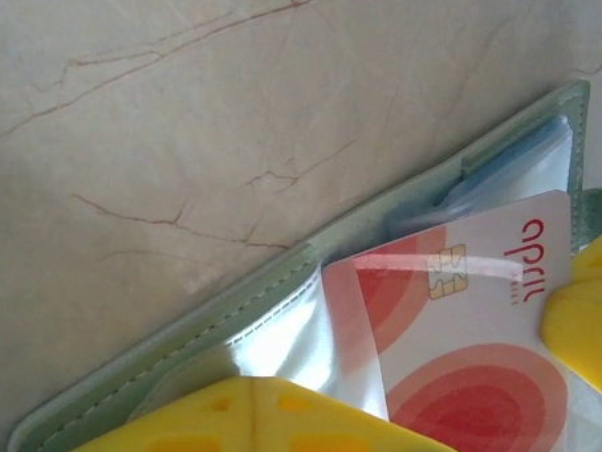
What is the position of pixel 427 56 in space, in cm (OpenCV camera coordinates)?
(2.6, -3.5, 10.8)

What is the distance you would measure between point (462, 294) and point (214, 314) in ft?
0.181

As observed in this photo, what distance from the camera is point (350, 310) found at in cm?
10.6

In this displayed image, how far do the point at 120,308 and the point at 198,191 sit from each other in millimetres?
21

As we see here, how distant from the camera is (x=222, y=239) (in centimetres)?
8.5

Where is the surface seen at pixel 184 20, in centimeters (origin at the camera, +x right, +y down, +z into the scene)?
(-1.6, -2.9, 7.1)

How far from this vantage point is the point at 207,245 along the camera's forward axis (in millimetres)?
84

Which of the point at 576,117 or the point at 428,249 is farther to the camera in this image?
the point at 576,117

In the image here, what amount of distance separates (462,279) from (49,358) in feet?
0.263

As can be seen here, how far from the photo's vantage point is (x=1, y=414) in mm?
68

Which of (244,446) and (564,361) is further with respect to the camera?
(564,361)

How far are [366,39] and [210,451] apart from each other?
7.4 cm

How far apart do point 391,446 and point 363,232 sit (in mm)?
47

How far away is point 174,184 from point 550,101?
0.382 ft

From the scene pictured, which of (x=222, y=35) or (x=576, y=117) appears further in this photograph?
(x=576, y=117)

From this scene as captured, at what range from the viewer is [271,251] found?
9.4 cm

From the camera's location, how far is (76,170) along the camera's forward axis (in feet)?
0.216

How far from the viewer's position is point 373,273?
105mm

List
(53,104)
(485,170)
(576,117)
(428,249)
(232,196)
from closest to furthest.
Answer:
(53,104) < (232,196) < (428,249) < (485,170) < (576,117)

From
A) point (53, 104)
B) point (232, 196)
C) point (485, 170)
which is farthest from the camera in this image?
point (485, 170)

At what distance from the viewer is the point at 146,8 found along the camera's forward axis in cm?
6.6

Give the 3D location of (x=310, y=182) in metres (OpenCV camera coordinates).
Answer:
(0.002, -0.008, 0.096)

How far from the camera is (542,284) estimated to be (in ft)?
0.388
